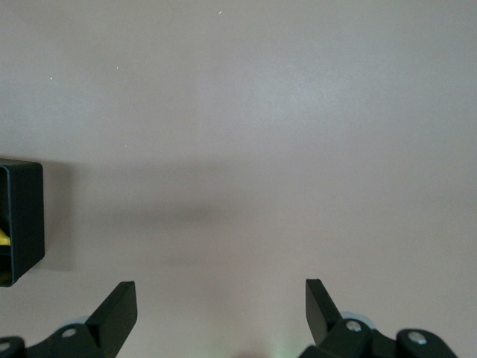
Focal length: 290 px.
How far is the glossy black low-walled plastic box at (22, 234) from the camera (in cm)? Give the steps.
Actual size: about 22.7 cm
Edge pixels: (22, 161), (22, 275)
Apparent size = 275 - 161 = 114 px
Depth = focal length * actual size / apparent size = 290 * 22.7 / 114 = 57.7 cm
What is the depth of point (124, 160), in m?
0.610
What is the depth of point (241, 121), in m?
0.589
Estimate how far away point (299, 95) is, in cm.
57.6
